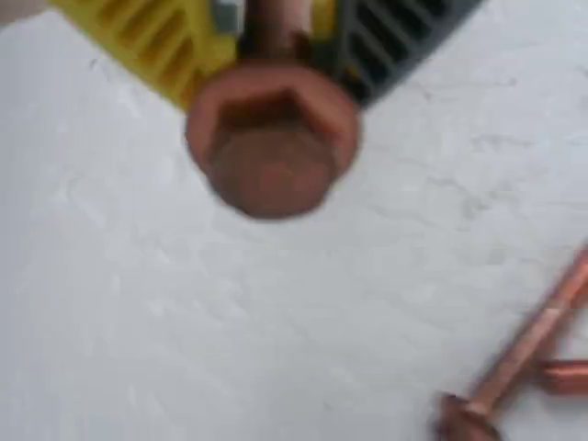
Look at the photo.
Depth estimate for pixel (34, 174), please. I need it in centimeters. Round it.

25 cm, roughly.

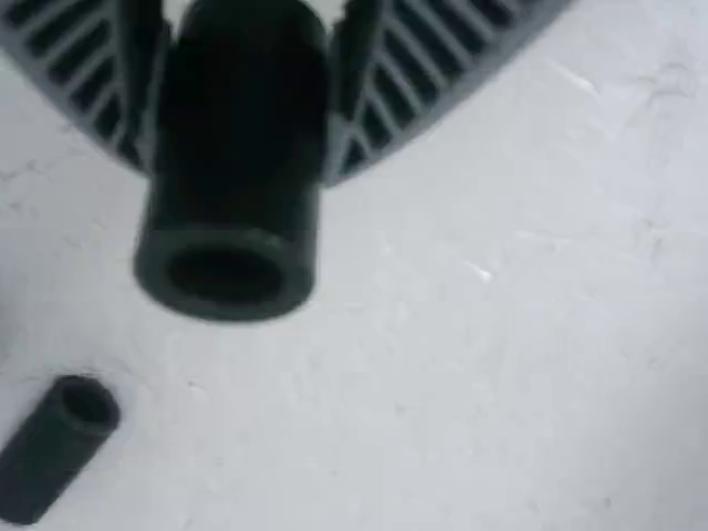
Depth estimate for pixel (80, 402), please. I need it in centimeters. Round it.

22 cm, roughly.

